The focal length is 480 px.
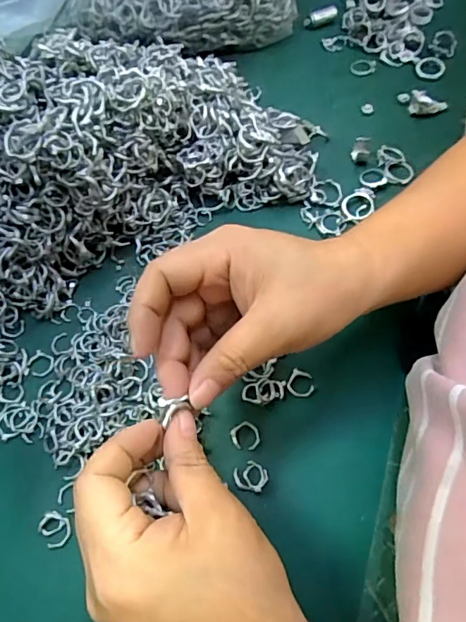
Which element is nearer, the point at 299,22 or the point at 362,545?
the point at 362,545

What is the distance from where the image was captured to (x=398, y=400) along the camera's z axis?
1.028 ft

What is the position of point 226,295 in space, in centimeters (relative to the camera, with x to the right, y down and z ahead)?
(-0.4, -0.7, 23.9)

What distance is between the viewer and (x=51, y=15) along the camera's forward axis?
378 millimetres

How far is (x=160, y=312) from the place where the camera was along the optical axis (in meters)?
0.23

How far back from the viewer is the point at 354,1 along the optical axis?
0.50 m

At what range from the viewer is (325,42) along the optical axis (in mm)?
481

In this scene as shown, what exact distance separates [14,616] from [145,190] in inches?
10.98

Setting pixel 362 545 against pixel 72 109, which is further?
pixel 72 109

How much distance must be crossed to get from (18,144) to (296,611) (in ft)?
0.95

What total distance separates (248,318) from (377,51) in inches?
14.65

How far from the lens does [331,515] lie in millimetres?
279

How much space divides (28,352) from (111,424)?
84 millimetres

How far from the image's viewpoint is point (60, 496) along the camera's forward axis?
0.28 meters

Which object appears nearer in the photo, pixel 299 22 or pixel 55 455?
pixel 55 455

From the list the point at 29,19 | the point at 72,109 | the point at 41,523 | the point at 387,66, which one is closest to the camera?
the point at 41,523

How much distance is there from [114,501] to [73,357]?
163mm

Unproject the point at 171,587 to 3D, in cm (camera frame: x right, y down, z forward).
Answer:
(-2.2, 9.7, 16.5)

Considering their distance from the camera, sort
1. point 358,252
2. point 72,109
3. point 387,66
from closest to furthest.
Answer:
point 358,252 < point 72,109 < point 387,66

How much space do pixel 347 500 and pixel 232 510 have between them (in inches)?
4.54

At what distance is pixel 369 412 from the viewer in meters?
0.31

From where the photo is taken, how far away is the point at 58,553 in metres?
0.27

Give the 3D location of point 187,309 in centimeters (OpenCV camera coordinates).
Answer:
(-2.3, 0.0, 23.7)
